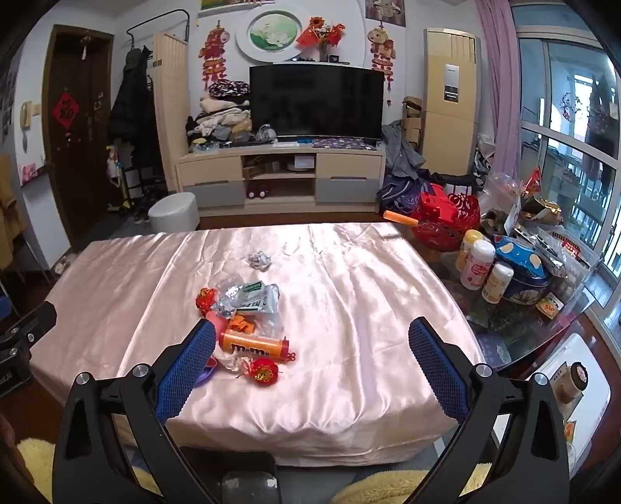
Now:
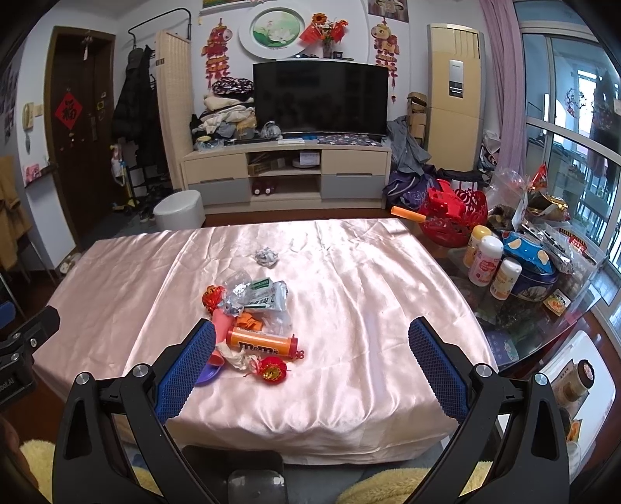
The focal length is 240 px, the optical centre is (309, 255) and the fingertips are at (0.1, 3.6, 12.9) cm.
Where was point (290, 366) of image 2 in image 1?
[281, 367]
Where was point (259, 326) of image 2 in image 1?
[251, 328]
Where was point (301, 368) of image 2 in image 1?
[292, 370]
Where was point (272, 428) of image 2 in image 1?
[264, 429]
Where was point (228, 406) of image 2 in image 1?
[220, 407]
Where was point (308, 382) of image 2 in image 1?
[299, 383]
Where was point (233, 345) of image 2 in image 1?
[226, 346]
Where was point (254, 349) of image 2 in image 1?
[246, 351]
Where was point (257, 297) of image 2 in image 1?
[250, 300]
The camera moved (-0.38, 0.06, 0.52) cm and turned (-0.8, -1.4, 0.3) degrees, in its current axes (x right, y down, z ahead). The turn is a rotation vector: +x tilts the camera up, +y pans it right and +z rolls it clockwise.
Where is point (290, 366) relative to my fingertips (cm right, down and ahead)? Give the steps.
Same point in image 1: (281, 367)
Lens distortion: small
With the camera's turn undone = (281, 367) rotated by (0.8, 1.4, -0.3) degrees = (288, 363)
Shift in y = 363 − 366 = -3 px, too small to triangulate
Estimated depth ≈ 30.7 cm
Right of the camera ≈ -2.7 cm
Down from the camera ≈ 15.4 cm
From the fingertips = (right, down, depth) − fingertips = (-2.7, 15.4, 30.7) − (0.1, 3.6, 12.9) = (-2.8, 11.8, 17.8) cm
Would the fingertips close on that exact spot? no
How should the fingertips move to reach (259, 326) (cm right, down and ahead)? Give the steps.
Same point in image 1: (251, 328)
Lens distortion: small
With the camera's turn undone = (251, 328) rotated by (0.8, 1.4, -0.3) degrees = (258, 324)
Shift in y = 324 − 326 = -2 px, too small to triangulate
Estimated depth ≈ 35.2 cm
Right of the camera ≈ -7.8 cm
Down from the camera ≈ 10.9 cm
From the fingertips = (right, down, depth) − fingertips = (-7.8, 10.9, 35.2) − (0.1, 3.6, 12.9) = (-7.9, 7.3, 22.3) cm
Would the fingertips close on that exact spot? no
